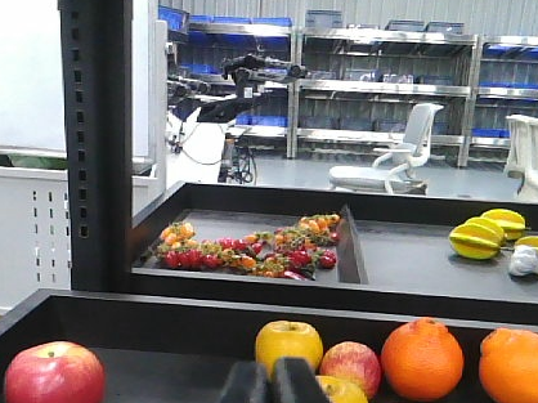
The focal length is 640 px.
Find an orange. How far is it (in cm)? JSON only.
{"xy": [422, 359], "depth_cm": 71.6}
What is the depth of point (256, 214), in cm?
158.7
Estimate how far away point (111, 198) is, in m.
0.844
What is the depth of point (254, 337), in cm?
81.6
